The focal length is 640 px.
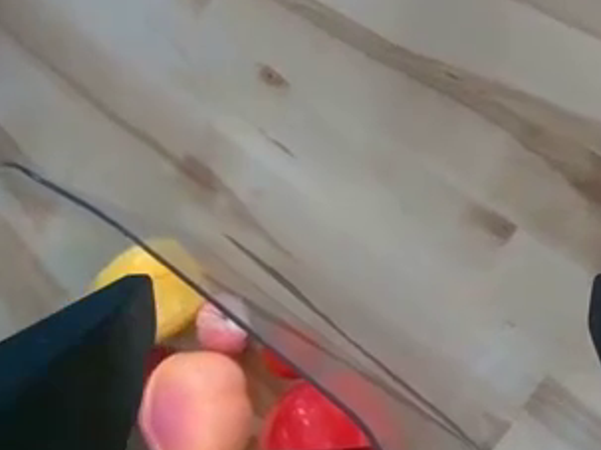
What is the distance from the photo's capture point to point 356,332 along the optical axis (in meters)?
0.307

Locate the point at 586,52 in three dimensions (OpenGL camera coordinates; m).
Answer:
(0.126, 0.076, -0.276)

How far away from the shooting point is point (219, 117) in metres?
0.364

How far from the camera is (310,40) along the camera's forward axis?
13.52 inches

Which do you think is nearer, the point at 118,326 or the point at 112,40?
the point at 118,326

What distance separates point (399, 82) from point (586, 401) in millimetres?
167

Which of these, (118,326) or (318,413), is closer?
(118,326)

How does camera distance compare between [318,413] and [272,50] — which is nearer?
[318,413]

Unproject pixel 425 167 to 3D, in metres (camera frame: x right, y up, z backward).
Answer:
(0.059, 0.027, -0.303)

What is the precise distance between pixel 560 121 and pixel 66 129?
0.299 metres

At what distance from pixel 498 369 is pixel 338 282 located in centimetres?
8.4

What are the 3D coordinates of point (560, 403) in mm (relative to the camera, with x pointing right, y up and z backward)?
(106, -72, -262)

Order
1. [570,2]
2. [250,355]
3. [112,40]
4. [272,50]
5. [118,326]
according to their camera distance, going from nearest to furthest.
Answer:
[118,326] < [570,2] < [250,355] < [272,50] < [112,40]

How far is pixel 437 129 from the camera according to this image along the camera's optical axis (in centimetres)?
30.3

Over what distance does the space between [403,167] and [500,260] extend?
0.210 feet

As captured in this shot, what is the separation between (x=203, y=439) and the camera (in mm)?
284

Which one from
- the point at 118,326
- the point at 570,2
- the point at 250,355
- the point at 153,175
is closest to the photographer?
the point at 118,326

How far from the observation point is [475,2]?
0.996ft

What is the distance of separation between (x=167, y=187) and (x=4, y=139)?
14.8 cm

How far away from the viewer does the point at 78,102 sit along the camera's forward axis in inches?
16.42

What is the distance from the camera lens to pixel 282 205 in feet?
1.102

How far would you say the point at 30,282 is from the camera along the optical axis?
0.410 m

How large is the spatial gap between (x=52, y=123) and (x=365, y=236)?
0.767 feet
